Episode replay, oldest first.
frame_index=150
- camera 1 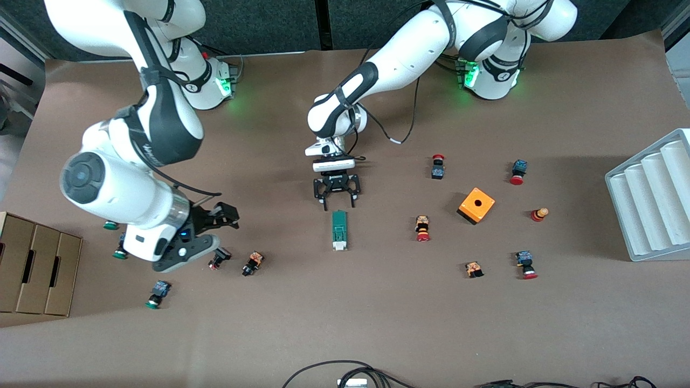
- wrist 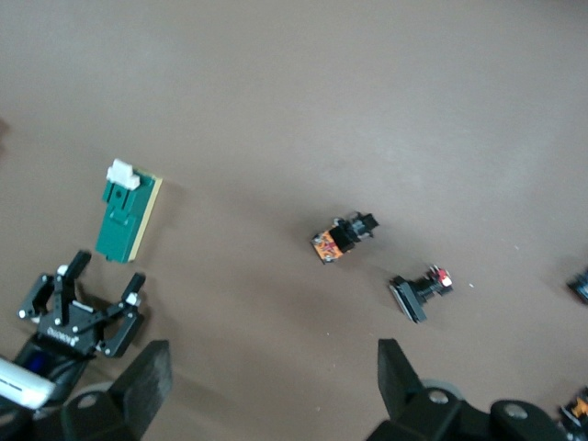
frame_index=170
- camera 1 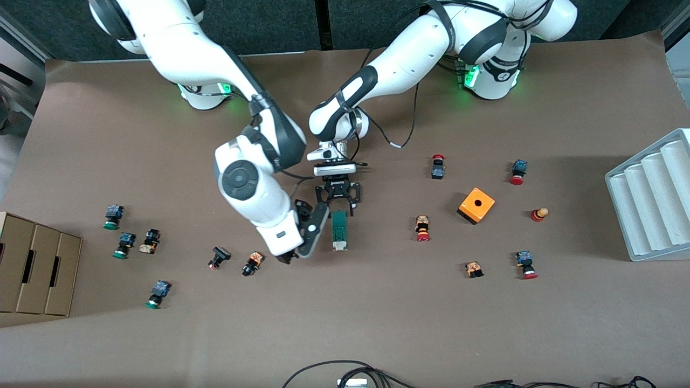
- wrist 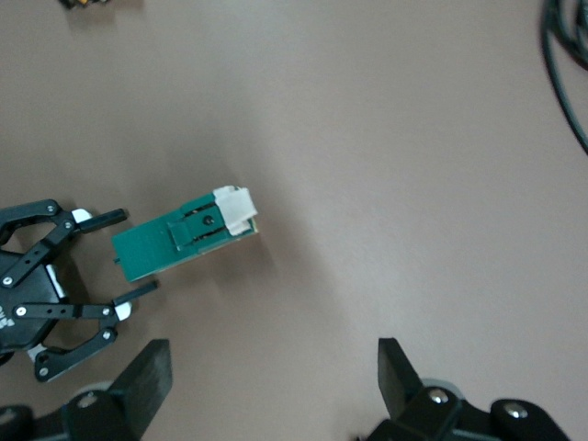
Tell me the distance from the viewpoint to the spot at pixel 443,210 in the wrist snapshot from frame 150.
About 41.4 cm.
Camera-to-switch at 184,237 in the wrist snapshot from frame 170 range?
About 30.4 cm.
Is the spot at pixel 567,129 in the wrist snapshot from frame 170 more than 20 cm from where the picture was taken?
Yes.
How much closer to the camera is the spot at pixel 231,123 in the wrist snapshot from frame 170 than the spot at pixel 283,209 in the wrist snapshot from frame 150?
10.7 cm.
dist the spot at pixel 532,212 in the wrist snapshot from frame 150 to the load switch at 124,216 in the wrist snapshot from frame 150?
About 48.6 cm.
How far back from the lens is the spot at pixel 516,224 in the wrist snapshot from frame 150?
About 40.2 cm.
